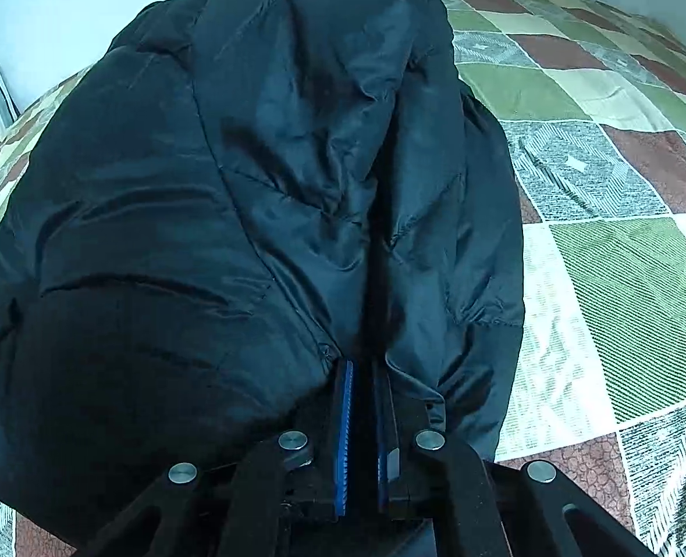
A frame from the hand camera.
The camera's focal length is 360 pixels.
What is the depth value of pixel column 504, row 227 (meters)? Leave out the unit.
0.136
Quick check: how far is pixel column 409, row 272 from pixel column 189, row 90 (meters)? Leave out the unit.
0.106
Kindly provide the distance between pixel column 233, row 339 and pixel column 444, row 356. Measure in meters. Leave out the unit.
0.067
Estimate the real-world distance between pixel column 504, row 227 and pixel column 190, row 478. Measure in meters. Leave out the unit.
0.139
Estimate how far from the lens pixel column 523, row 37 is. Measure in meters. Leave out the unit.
0.316
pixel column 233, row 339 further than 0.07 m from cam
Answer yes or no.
Yes.
